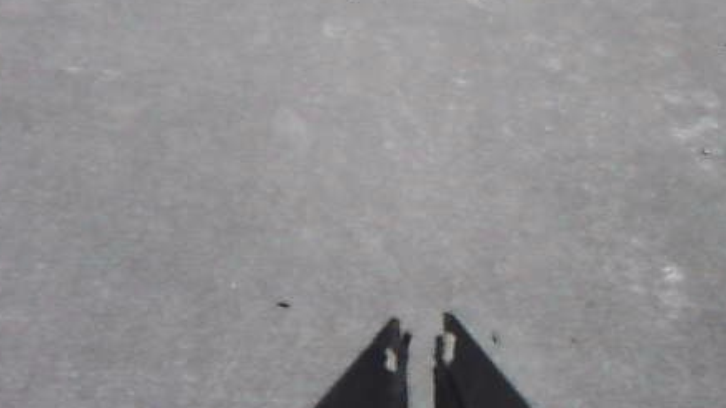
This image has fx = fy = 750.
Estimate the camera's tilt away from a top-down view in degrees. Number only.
48
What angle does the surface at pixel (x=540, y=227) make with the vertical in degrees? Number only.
90
